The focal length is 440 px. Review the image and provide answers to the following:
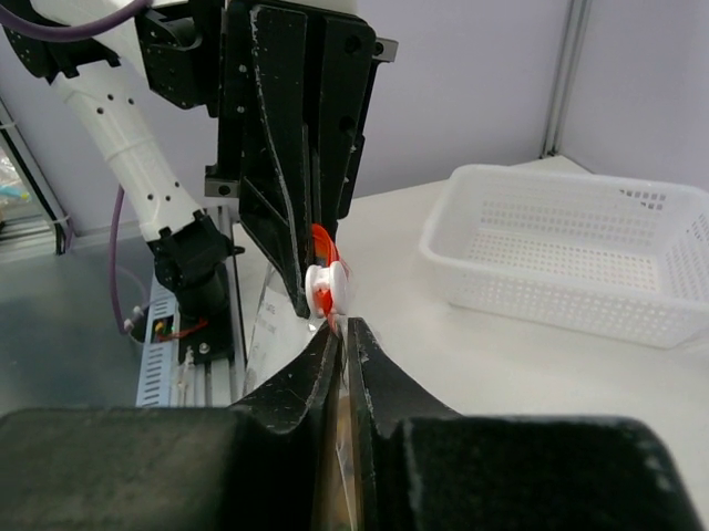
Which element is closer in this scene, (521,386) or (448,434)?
(448,434)

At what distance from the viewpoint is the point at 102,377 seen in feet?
1.769

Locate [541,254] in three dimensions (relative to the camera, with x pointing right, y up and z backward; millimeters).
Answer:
(286, 22, -661)

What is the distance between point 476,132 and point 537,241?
34.1cm

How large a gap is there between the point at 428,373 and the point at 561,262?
0.954 ft

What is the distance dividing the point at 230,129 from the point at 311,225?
0.073 meters

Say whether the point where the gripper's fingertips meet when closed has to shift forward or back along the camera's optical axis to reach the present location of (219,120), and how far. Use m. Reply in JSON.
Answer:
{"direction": "forward", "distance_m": 0.056}

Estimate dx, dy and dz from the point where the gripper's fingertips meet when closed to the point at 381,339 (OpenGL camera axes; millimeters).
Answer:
(39, -69, -409)

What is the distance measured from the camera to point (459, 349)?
535 millimetres

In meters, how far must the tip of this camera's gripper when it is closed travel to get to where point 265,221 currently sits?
0.088

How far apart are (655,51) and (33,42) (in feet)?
2.781

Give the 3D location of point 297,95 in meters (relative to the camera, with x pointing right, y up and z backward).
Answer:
(-0.023, 0.071, -0.177)

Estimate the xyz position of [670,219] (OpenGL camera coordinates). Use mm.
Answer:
(446, 70, -605)

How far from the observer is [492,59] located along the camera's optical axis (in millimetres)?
832

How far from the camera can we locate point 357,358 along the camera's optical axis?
0.107 metres

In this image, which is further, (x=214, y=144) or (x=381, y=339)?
(x=214, y=144)

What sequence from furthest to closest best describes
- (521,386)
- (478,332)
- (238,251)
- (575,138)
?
(575,138) → (238,251) → (478,332) → (521,386)

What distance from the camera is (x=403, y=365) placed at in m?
0.522

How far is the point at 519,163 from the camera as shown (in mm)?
998

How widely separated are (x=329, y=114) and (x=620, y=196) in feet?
1.950

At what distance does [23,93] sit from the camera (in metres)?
0.655

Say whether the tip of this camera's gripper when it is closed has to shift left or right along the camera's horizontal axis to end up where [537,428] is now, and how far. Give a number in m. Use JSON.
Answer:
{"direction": "right", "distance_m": 0.018}

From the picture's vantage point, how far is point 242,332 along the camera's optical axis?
58.9cm

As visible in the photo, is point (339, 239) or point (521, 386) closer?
point (521, 386)

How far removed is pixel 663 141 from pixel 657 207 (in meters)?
0.178

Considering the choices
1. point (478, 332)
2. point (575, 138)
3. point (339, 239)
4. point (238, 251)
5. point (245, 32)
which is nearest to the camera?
point (245, 32)

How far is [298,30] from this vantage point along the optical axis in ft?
0.564
